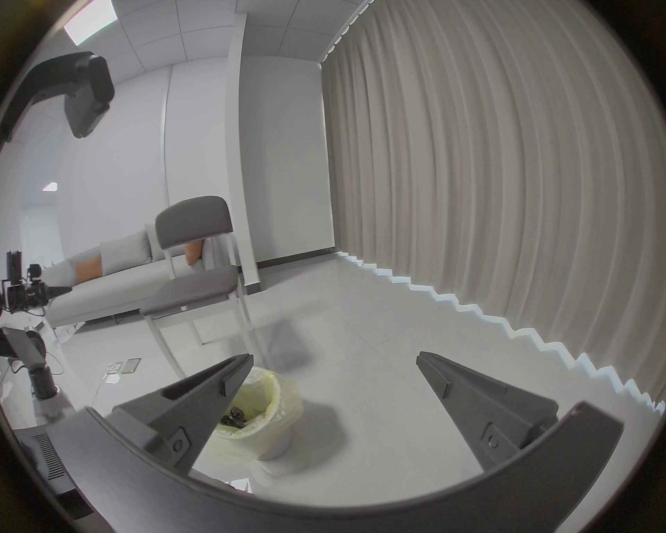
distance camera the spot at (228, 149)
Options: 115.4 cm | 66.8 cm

115.4 cm

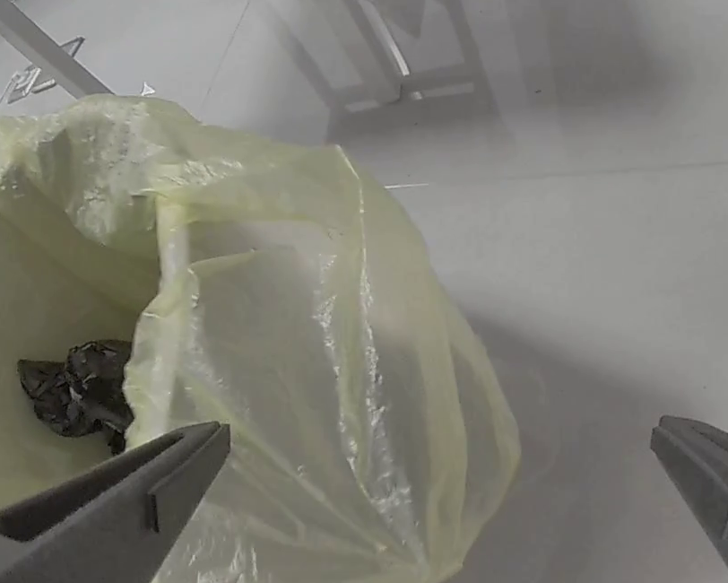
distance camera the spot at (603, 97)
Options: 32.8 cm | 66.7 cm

32.8 cm

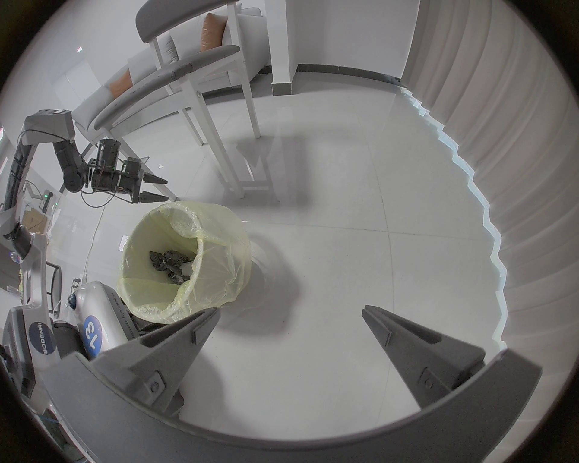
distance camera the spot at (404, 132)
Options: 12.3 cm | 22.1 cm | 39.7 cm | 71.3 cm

71.3 cm

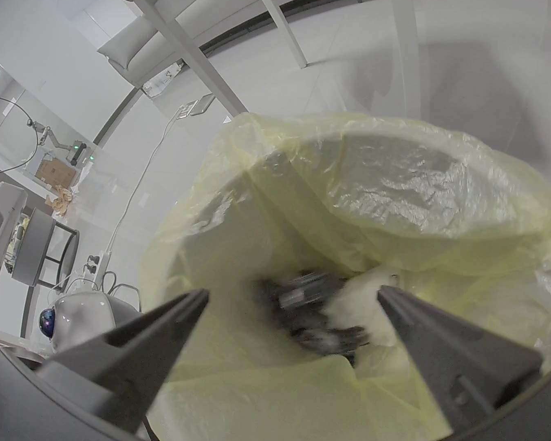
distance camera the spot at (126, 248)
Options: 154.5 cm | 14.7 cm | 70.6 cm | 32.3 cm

70.6 cm

